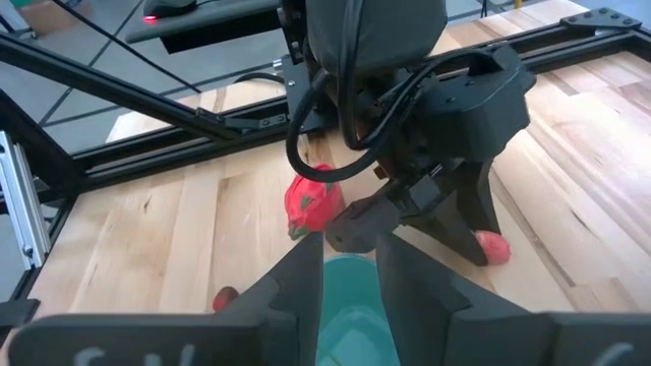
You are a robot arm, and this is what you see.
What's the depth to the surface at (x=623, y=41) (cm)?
40.0
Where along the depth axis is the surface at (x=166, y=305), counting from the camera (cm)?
29.4
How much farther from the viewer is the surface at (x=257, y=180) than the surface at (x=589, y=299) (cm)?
15.3
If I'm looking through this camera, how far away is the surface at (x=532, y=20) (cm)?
49.5
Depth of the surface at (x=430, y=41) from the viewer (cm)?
16.0
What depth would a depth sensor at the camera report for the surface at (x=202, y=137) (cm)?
43.8
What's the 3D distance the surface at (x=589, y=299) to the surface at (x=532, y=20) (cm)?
44.3
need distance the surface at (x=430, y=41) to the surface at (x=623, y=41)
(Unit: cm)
41.0
